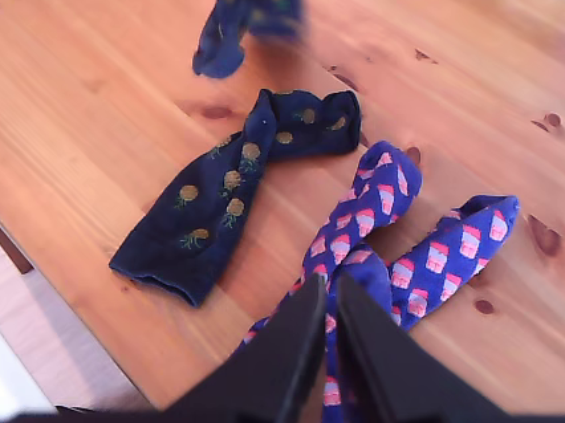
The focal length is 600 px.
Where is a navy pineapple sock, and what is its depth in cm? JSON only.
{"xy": [181, 248], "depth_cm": 46.0}
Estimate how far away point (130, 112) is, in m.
0.56
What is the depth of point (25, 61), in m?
0.59
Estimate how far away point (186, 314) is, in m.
0.45
